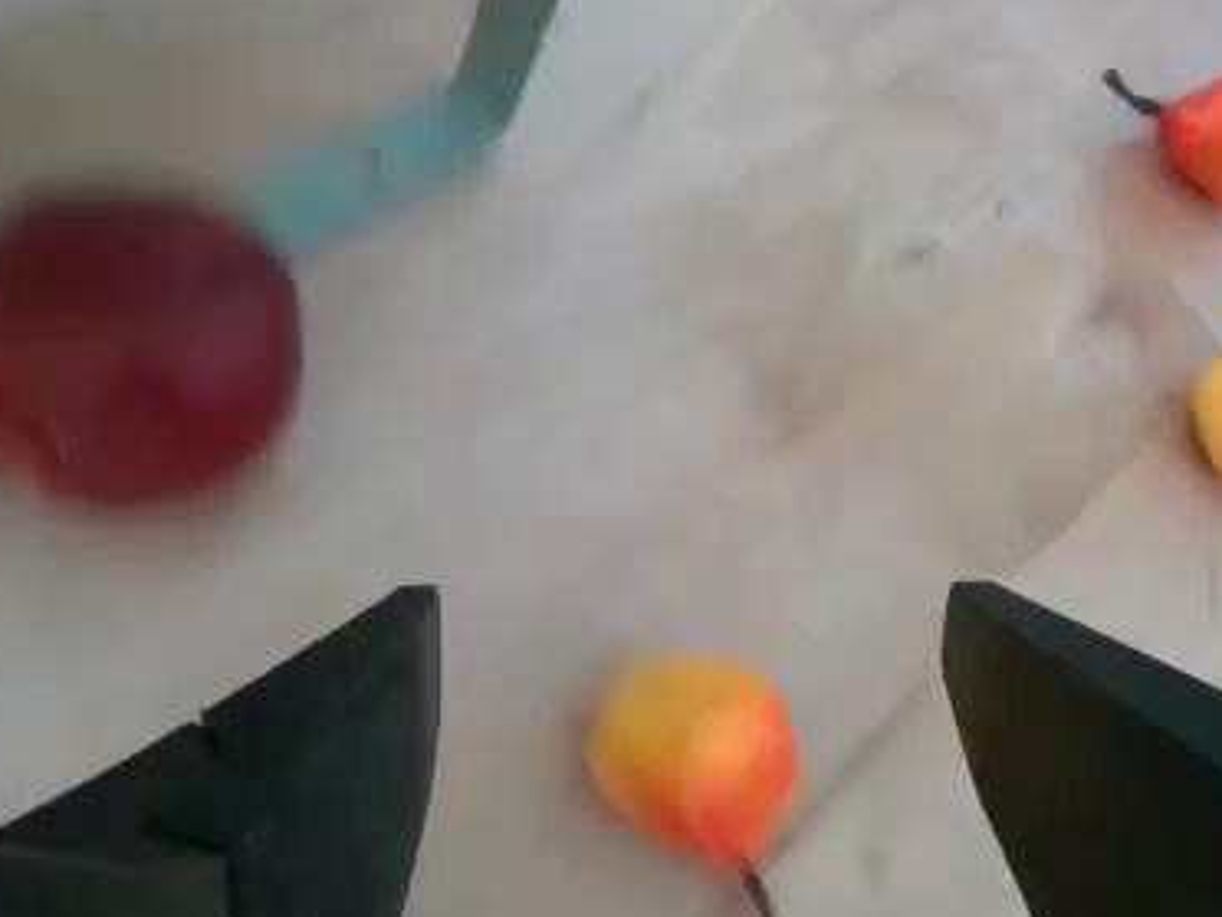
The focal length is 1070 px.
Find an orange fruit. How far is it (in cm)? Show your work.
Location: (694, 760)
Opposite edges: (593, 707), (794, 795)
Span in the image = √((794 - 593)² + (795 - 707)²) = 219 px
Real span ≈ 3.2 cm
Depth = focal length × real span / span in the image = 1070 × 3.2 / 219 = 15.6 cm
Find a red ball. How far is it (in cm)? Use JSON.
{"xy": [116, 350], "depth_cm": 12.7}
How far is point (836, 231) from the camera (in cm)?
21.1
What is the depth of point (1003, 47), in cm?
23.8
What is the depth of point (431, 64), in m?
0.20
